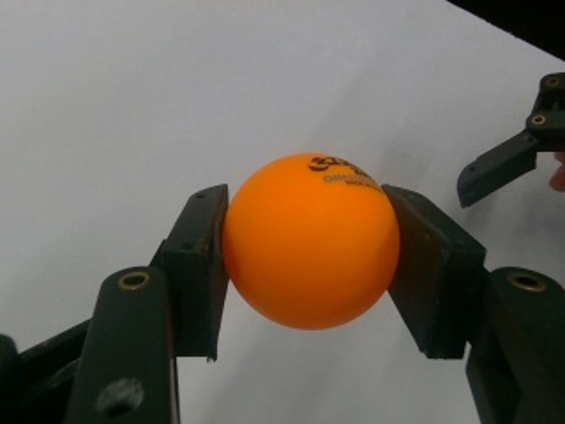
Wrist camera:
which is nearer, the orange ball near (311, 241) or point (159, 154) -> The orange ball near (311, 241)
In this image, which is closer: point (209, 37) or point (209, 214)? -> Point (209, 214)
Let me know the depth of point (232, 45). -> Roughly 260 mm
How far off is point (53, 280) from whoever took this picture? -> Roughly 172 mm
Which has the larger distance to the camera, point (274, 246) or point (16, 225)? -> Point (16, 225)
